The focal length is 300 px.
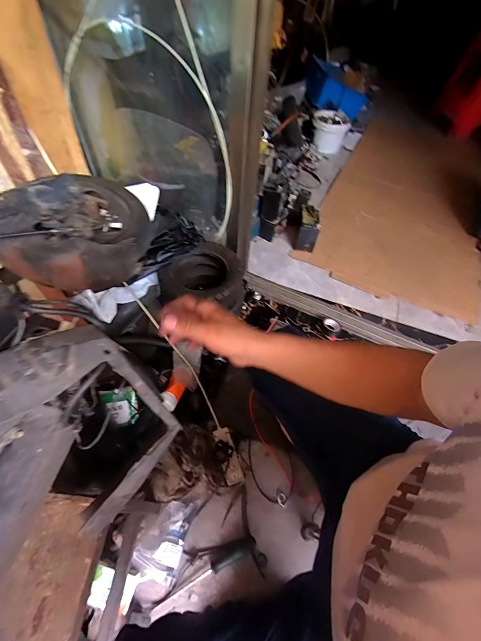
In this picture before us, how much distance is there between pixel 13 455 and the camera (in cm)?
31.9

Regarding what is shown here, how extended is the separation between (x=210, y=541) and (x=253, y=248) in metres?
0.973

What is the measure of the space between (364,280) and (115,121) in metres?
1.228

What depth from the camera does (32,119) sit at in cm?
82.8

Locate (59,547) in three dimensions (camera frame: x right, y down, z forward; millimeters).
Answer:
(-251, 315, 418)

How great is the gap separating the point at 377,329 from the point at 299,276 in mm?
334

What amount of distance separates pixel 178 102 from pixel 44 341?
1089 millimetres

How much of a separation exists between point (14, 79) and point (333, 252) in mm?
1098

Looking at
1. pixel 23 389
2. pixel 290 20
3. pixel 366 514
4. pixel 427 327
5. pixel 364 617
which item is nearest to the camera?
pixel 364 617

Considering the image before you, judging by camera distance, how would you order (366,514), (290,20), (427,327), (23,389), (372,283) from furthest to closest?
(290,20), (372,283), (427,327), (366,514), (23,389)

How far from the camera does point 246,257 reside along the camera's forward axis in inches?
39.99

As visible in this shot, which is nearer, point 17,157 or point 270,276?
point 17,157

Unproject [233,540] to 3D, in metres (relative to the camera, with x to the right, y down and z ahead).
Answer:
(-0.017, 0.543, 0.743)

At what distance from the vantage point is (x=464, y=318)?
108.0 cm

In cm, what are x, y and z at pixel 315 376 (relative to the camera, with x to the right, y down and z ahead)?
(10.5, 7.8, 42.2)

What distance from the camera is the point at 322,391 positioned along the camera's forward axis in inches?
17.02

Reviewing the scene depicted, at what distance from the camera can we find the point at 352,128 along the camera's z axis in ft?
6.240

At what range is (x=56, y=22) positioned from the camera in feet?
2.732

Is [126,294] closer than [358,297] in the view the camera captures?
Yes

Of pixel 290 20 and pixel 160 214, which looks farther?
pixel 290 20

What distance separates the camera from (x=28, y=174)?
787 mm

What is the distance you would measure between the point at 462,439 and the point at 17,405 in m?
0.417

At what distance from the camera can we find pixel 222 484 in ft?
2.588
